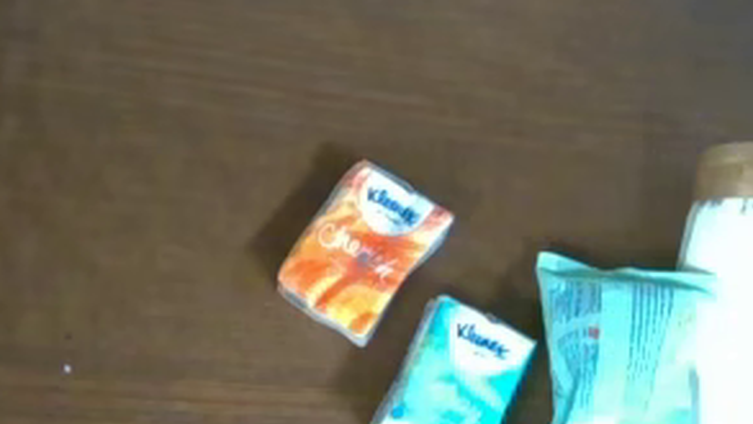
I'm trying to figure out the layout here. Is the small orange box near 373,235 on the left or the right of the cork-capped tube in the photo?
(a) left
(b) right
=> a
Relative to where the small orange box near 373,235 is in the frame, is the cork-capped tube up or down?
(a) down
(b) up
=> b
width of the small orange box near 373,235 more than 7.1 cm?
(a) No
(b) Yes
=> a
